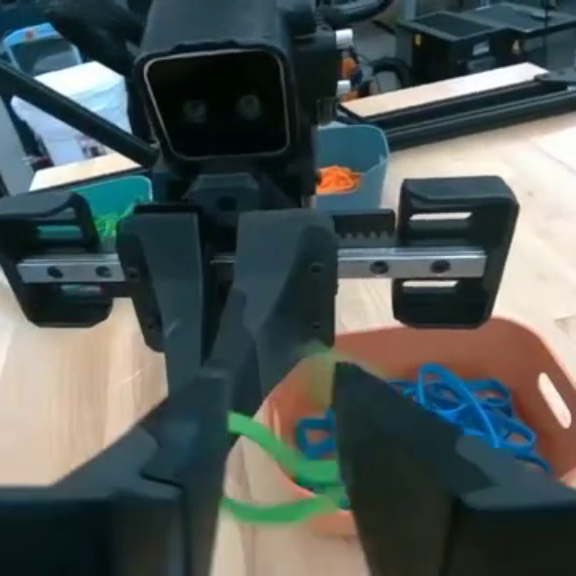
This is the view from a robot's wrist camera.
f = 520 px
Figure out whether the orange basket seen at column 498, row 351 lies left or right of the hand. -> Right
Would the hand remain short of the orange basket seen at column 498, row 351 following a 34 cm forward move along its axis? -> No
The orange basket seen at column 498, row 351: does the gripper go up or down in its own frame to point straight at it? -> Down
